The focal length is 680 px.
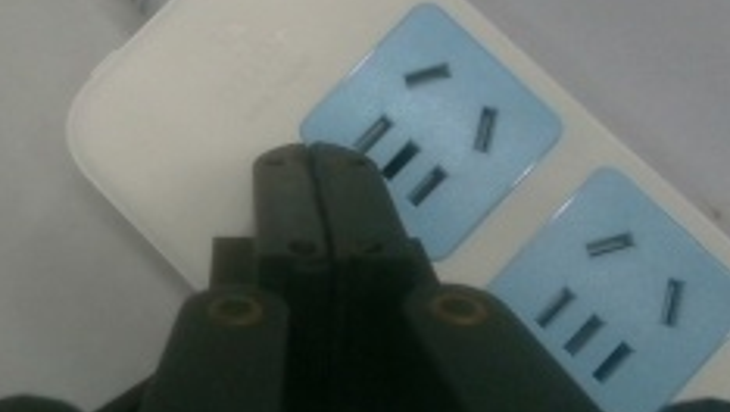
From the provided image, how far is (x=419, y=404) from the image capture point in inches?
2.81

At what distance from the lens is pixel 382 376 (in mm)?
83

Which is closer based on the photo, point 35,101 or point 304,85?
point 304,85

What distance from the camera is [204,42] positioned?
0.118m

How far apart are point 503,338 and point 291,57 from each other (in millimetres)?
67

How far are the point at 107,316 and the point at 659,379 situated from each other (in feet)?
0.345

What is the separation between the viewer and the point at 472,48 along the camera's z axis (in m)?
0.123

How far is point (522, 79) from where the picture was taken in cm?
12.4

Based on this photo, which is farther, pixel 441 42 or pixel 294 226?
pixel 441 42

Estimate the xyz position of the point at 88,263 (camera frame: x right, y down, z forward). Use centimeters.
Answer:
(-6.0, 1.3, 14.2)

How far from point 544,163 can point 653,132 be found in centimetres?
4.8

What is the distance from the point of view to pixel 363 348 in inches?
3.24

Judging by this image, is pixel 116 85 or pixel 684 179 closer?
pixel 116 85

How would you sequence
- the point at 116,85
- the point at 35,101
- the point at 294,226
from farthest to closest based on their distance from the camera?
the point at 35,101 > the point at 116,85 > the point at 294,226

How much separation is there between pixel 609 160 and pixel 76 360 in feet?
0.371

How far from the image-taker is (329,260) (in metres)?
0.080

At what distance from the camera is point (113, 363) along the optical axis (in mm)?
142

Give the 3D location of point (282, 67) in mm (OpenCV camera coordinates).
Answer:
(-15, -25, 119)

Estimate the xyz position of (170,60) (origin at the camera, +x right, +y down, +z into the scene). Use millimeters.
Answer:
(-35, -26, 117)

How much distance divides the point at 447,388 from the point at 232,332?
0.021 m

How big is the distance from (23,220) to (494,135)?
0.327 feet

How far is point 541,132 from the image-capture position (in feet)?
0.406

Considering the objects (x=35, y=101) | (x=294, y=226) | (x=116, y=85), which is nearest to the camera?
(x=294, y=226)
